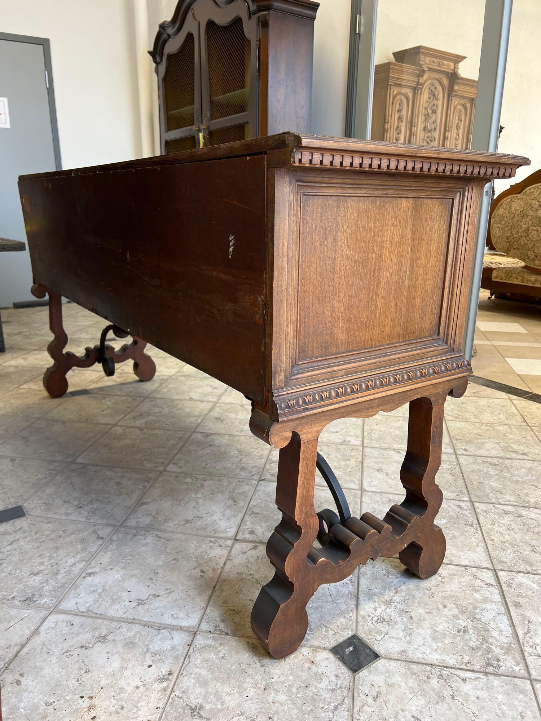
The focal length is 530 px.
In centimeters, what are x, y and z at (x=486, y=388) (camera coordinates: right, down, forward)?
(114, 15, 281)

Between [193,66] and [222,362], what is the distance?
3.35 m

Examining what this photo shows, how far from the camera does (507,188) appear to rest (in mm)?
6207

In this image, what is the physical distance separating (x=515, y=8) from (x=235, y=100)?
1.86 metres

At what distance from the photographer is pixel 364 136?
3.40 m

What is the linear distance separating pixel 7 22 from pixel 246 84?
2.73 meters

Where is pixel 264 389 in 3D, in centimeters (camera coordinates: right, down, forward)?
(-1, 5, 92)

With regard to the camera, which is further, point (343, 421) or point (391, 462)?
point (343, 421)

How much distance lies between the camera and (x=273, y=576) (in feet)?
4.06

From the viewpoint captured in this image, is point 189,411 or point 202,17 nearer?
point 189,411

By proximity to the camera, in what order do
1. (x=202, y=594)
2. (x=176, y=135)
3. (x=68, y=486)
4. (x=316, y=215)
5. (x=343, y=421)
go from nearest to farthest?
(x=316, y=215)
(x=202, y=594)
(x=68, y=486)
(x=343, y=421)
(x=176, y=135)

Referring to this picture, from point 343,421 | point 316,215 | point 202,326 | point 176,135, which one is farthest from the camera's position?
point 176,135

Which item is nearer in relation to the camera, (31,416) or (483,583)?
(483,583)

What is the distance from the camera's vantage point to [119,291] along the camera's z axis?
1441mm

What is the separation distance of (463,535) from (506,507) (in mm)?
245

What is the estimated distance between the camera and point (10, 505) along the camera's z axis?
1.67 meters

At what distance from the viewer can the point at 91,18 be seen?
4.68m

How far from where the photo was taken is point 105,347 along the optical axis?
262 centimetres

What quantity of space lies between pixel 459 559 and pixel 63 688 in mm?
986

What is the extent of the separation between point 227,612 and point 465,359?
0.78 m

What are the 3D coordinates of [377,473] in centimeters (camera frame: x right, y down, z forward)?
(38, 40, 187)

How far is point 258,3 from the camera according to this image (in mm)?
2746

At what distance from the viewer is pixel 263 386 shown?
922 millimetres
